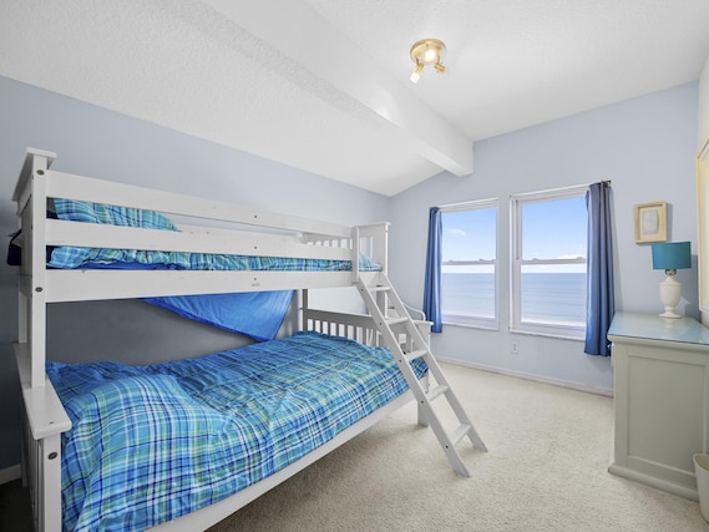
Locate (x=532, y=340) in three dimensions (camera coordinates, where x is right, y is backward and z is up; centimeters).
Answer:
(186, -336, -78)

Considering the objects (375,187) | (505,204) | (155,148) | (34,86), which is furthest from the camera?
(375,187)

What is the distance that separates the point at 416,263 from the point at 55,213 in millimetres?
3584

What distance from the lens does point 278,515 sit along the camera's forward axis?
159 centimetres

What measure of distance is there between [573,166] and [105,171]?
12.6 ft

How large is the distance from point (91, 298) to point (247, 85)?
5.67 ft

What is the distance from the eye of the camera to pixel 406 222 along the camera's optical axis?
4417 millimetres

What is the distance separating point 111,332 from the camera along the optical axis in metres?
2.28

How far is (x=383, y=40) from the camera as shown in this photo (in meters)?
2.11

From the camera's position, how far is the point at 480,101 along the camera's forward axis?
284 cm

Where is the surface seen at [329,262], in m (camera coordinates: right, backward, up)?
(-0.16, -2.21, 0.02)

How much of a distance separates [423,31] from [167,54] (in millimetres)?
1533

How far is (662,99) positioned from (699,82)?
0.73 ft

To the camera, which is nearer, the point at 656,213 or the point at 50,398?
the point at 50,398

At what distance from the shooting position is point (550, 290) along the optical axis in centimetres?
334

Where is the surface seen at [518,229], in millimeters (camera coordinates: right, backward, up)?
(1801, -3516, 393)

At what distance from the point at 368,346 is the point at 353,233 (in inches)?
34.1

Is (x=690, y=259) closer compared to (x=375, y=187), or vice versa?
(x=690, y=259)

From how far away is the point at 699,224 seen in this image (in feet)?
6.91

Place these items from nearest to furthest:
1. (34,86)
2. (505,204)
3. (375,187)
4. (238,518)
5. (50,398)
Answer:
(50,398) < (238,518) < (34,86) < (505,204) < (375,187)

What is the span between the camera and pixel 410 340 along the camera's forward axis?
8.34 feet

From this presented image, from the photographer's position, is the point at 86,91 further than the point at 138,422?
Yes

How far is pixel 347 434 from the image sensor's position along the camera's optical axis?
1765 millimetres
